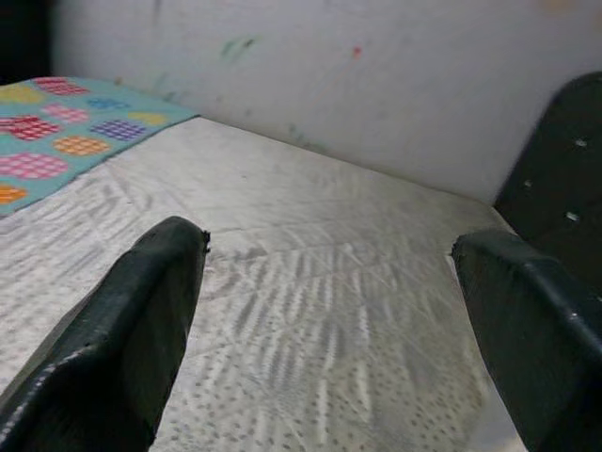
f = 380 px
Input: From the viewpoint of this shot, is the spot at column 144, row 220 under 100 centimeters away? Reply YES or NO.
Output: YES
Input: Compared with the spot at column 247, row 296, is the spot at column 436, row 307 farther from the camera? Reply YES or NO.
Output: YES
Input: Quick check: how far is the spot at column 144, row 220 from the spot at column 333, row 388 in centimetres? A rough figure will do. Tell me briefly.
Output: About 48 centimeters apart.
Input: Measure how far the spot at column 71, row 207 and the spot at column 436, row 307 are from each other. I need it in centimetres. A rough figure will do. Tell me briefly.
Output: Roughly 74 centimeters in a straight line.
Input: Say how far the spot at column 84, row 219 is from the spot at column 45, row 217. I need it in centimetres. A rough figure will do. Answer in a sentence.
Output: The distance is about 6 centimeters.
Input: What distance separates the spot at column 84, row 219 from the camera in centimetres? A rough figure will do. Answer in a sentence.
Output: It's about 70 centimeters away.
Input: Depth reading at the spot at column 45, row 217 in centimetres? A rough figure will do. Answer in a sentence.
Output: I'd estimate 68 centimeters.
Input: Estimate the camera's range to the spot at column 333, row 388. I need it in centimetres. A rough figure will do. Answer in a sentence.
Output: It's about 53 centimeters away.
